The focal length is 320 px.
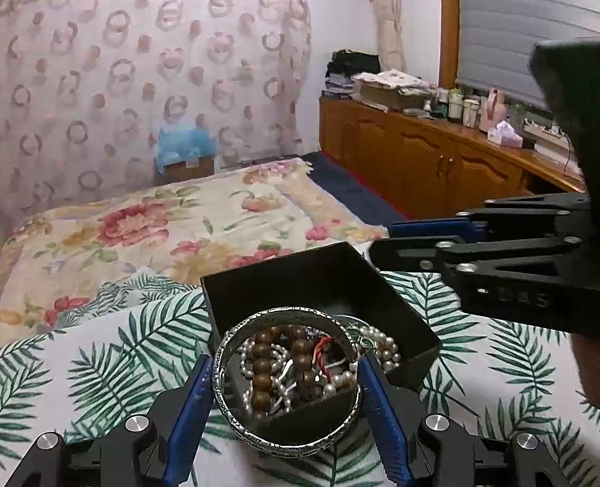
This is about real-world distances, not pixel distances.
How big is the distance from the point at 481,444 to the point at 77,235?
1215mm

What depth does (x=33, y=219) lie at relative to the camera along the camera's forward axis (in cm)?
99.0

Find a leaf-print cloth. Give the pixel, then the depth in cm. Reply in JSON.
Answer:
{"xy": [90, 384], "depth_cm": 20.1}

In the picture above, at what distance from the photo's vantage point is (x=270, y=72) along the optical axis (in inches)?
74.54

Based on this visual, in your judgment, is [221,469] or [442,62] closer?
[221,469]

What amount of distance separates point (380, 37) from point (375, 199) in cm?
144.0

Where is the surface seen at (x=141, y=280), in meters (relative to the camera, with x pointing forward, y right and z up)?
(0.662, -0.359, -0.077)

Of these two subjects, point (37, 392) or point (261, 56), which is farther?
point (261, 56)

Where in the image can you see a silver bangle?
[231, 415]

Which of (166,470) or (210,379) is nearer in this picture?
(166,470)

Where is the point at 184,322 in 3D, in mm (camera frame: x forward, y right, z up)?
(266, -103, -69)

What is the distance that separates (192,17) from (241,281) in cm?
199.8

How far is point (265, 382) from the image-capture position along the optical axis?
19.1 cm

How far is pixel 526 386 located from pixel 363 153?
1.850 metres

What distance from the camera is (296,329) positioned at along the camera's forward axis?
0.749 feet

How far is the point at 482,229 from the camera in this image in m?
0.159

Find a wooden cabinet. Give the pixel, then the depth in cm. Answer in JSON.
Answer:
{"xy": [434, 171], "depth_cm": 146.8}

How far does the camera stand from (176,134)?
183.0cm

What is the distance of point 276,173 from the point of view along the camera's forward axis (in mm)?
1363

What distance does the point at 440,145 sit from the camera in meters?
1.402

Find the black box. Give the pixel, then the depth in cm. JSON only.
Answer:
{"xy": [398, 311], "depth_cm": 22.1}
